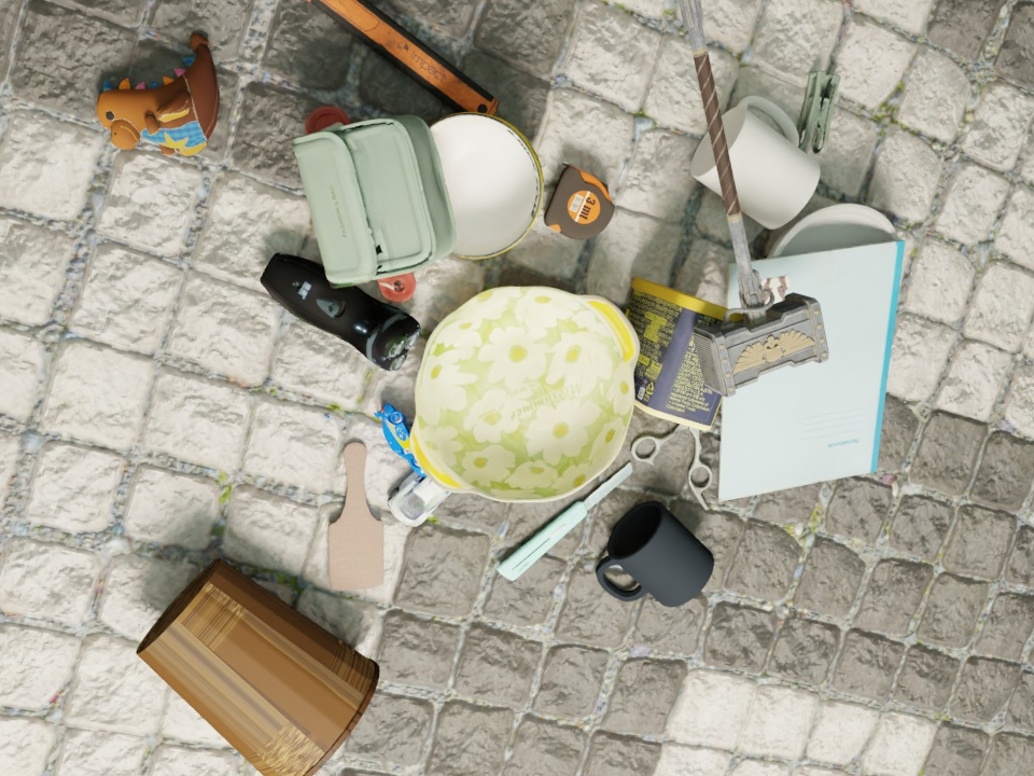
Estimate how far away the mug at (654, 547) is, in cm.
96.2
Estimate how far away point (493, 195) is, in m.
0.799
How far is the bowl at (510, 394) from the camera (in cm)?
87.5
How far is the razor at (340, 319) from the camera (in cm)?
83.2
